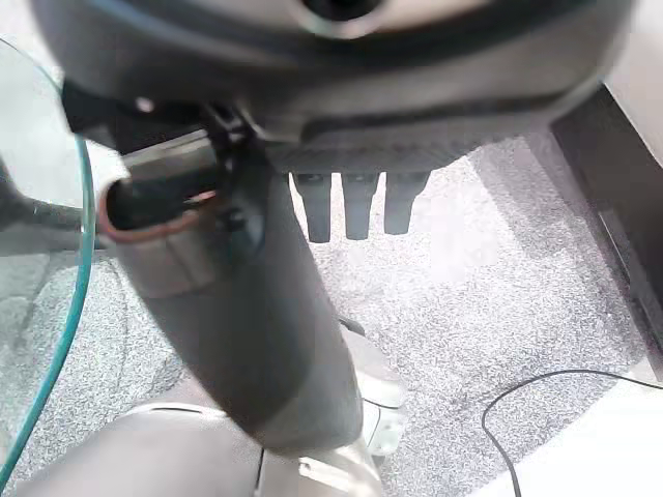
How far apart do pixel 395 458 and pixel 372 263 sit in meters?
0.354

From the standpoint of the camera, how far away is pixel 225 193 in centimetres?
5.4

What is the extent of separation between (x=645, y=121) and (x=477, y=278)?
1.091 ft

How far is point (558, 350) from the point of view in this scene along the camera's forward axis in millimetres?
598

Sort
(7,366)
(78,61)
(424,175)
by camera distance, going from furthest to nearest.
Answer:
1. (7,366)
2. (424,175)
3. (78,61)

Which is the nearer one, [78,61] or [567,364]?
[78,61]

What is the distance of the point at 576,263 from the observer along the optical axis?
617 mm

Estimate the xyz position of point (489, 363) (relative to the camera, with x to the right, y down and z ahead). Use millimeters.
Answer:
(297, 199, 590)

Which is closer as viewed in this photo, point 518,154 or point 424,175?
point 424,175

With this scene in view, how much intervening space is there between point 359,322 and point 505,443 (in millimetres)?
346

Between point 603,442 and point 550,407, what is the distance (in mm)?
127

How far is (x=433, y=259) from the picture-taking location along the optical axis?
1.986 ft

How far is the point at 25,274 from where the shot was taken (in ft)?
1.848

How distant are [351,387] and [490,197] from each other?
63.6 centimetres

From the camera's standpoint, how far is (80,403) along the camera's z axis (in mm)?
550

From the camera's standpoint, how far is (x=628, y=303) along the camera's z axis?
61.2 cm

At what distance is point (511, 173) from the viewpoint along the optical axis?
0.633 meters

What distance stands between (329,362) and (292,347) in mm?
16

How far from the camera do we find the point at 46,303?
1.844ft

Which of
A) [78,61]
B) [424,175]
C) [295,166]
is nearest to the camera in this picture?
[78,61]

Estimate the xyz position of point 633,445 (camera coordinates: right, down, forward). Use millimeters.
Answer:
(582, 362, 587)

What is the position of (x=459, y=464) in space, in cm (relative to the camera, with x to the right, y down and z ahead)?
(23.2, 37.5, 56.8)
